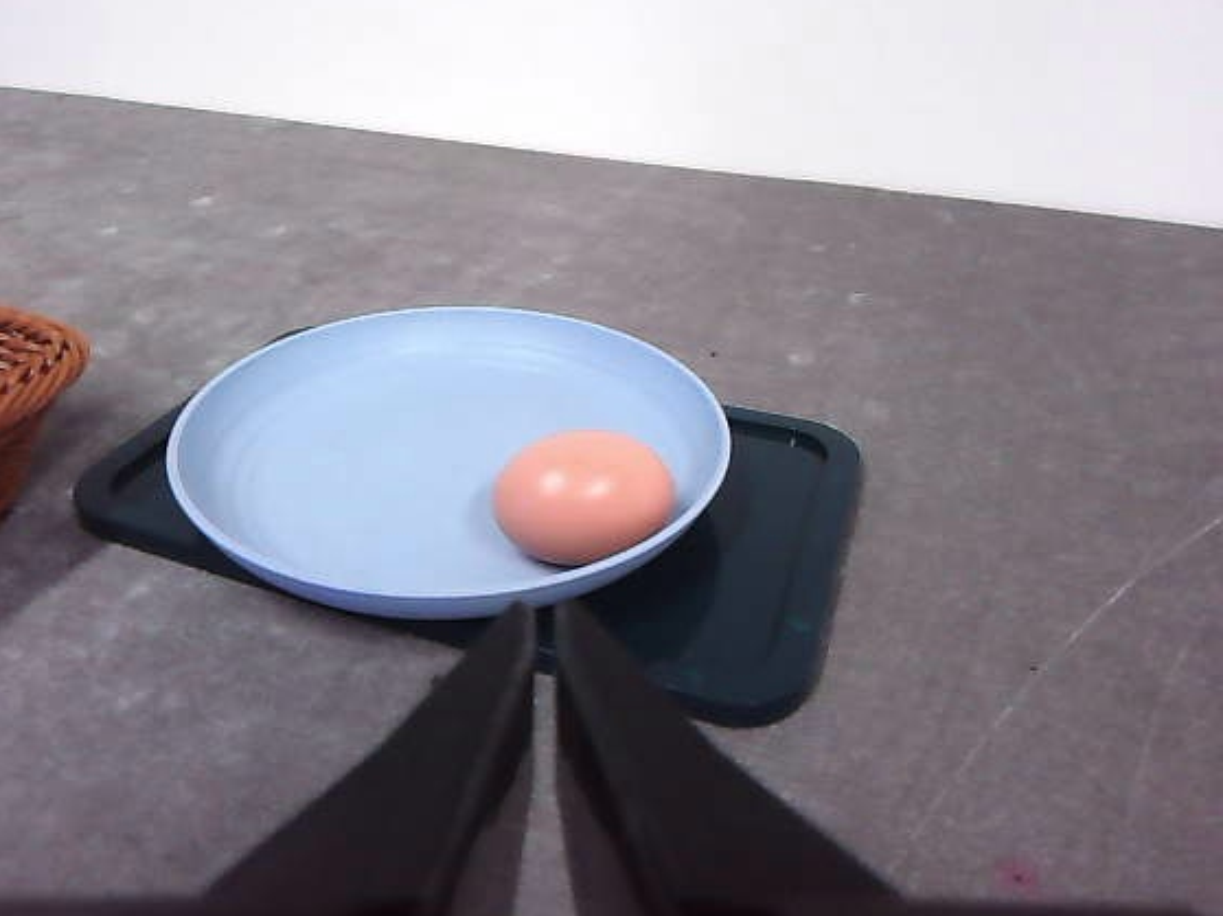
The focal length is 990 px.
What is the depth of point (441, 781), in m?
0.08
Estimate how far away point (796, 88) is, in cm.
68.4
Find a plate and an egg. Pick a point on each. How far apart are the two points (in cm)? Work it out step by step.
Plate: at (338, 459), depth ≈ 37.7 cm
Egg: at (581, 494), depth ≈ 30.8 cm
Difference across the image ≈ 9.0 cm
Depth difference = 37.7 - 30.8 = 6.9 cm
Distance = √(difference across the image² + depth difference²) = √(9.0² + 6.9²) = 11.3 cm
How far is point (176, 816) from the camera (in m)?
0.25
